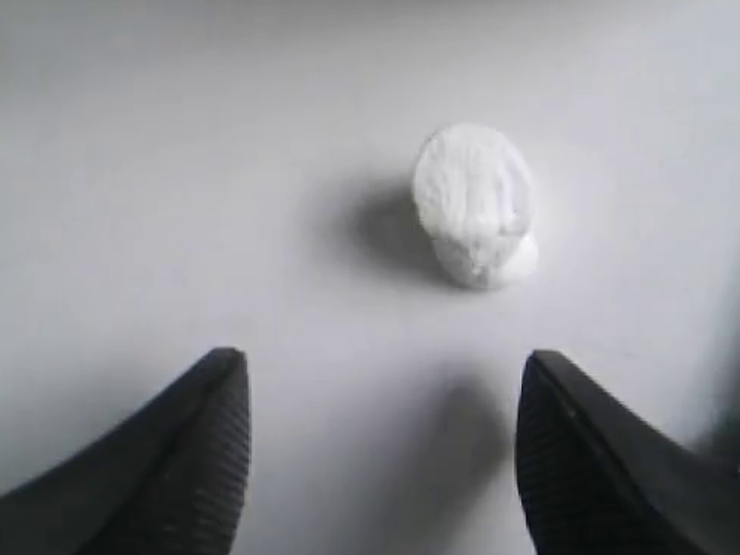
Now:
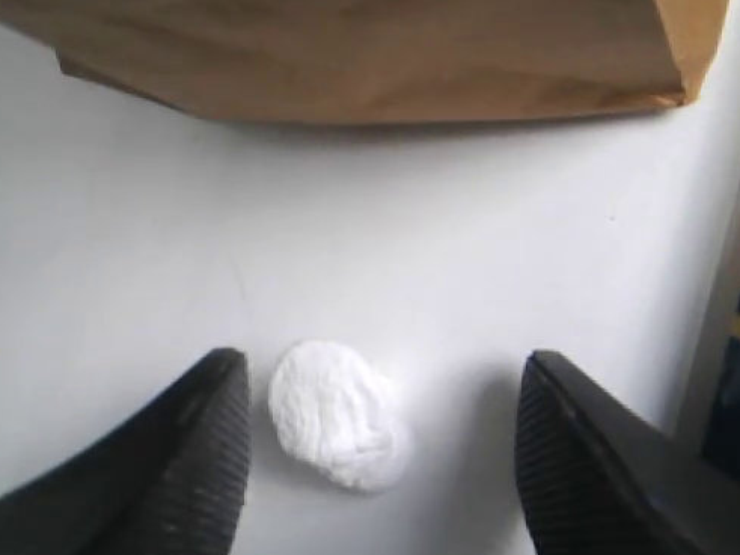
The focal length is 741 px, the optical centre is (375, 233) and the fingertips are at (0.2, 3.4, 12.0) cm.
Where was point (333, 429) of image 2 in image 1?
[479, 207]
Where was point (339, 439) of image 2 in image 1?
[485, 216]
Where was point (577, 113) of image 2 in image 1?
out of view
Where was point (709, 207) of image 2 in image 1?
out of view
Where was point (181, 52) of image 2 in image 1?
out of view
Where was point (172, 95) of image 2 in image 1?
out of view
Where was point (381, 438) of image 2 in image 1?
[523, 224]
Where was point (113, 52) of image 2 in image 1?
out of view
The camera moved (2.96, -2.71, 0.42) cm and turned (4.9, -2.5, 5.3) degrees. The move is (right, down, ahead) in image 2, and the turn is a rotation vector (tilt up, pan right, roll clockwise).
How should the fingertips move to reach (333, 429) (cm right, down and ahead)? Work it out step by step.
Match in image 1: (479, 207)
Lens distortion: small
Corrected for the turn = (479, 207) rotated by (-4.9, 2.5, -5.3) degrees = (512, 259)
Parallax in x = 512 - 333 = 179 px
Pixels from centre = 512 - 375 = 137 px
Depth = (focal length * move right - pixels from centre * move ahead) / parallax = (741 * 2.96 - 137 * 0.42) / 179 = (2193.36 - 57.54) / 179 = 2135.82 / 179 = 11.9 cm
Right of the camera = (x - centre x) * depth / focal length = (333 - 375) * 11.9 / 741 = -0.7 cm
Down from the camera = (y - centre y) * depth / focal length = (429 - 233) * 11.9 / 741 = 3.1 cm
From the fingertips = (right, down, depth) - fingertips = (-0.7, 3.1, 11.9) - (0.2, 3.4, 12.0) = (-0.9, -0.3, -0.1) cm
Between the fingers? yes
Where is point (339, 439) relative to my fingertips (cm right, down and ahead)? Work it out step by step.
Match in image 1: (485, 216)
Lens distortion: small
Corrected for the turn = (485, 216) rotated by (-4.9, 2.5, -5.3) degrees = (519, 268)
Parallax in x = 519 - 339 = 180 px
Pixels from centre = 519 - 375 = 144 px
Depth = (focal length * move right - pixels from centre * move ahead) / parallax = (741 * 2.96 - 144 * 0.42) / 180 = (2193.36 - 60.48) / 180 = 2132.88 / 180 = 11.8 cm
Right of the camera = (x - centre x) * depth / focal length = (339 - 375) * 11.8 / 741 = -0.6 cm
Down from the camera = (y - centre y) * depth / focal length = (439 - 233) * 11.8 / 741 = 3.3 cm
From the fingertips = (right, down, depth) - fingertips = (-0.6, 3.3, 11.8) - (0.2, 3.4, 12.0) = (-0.8, -0.1, -0.2) cm
Between the fingers? yes
